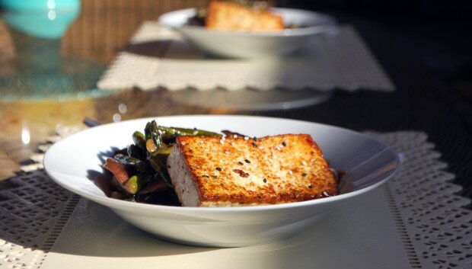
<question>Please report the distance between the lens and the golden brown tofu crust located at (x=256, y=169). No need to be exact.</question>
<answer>Looking through the camera, the golden brown tofu crust located at (x=256, y=169) is about 71 cm away.</answer>
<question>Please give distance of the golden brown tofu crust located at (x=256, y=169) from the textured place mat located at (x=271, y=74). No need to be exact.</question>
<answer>The golden brown tofu crust located at (x=256, y=169) and the textured place mat located at (x=271, y=74) sit about 54 cm from each other.</answer>
